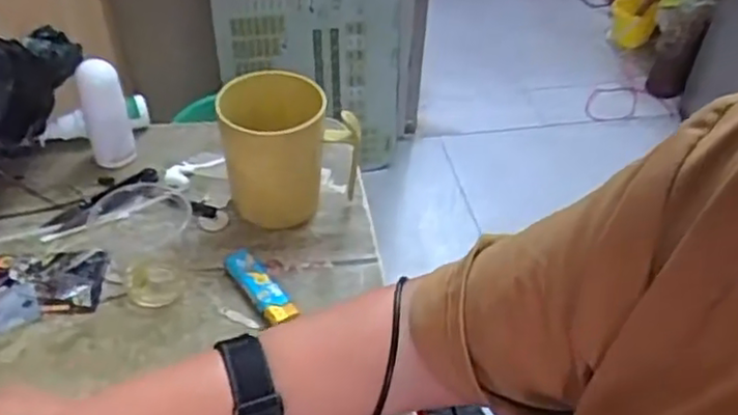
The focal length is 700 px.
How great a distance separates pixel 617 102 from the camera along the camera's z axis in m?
2.048

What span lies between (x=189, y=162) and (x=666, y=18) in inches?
70.54

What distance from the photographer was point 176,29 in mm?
1333

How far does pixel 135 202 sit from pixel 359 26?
107.4 centimetres

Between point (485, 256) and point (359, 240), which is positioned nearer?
point (485, 256)

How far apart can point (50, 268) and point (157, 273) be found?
0.086m

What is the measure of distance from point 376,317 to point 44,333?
262 millimetres

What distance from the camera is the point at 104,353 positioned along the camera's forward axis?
0.487 metres

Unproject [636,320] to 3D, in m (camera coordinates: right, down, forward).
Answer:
(0.103, 0.043, 0.267)

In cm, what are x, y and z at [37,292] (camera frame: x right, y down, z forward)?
(-24.9, 6.4, 52.4)

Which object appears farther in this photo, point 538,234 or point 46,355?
point 46,355

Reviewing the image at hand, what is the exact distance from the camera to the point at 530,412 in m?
0.354

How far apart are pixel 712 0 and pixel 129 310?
1.899 m

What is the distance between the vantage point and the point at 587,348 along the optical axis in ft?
0.959

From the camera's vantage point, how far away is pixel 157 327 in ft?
1.675

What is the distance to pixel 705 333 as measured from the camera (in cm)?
24.1

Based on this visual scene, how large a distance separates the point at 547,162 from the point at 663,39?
53.8 cm

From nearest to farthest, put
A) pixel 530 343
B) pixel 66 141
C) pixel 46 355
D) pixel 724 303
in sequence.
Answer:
pixel 724 303, pixel 530 343, pixel 46 355, pixel 66 141

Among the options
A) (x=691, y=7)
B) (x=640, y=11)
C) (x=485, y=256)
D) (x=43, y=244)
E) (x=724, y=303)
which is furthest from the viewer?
(x=640, y=11)

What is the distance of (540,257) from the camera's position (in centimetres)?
31.6

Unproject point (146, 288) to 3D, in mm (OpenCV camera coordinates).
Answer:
(-169, 62, 527)

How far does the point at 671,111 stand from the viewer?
2.001 meters

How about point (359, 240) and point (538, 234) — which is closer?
point (538, 234)
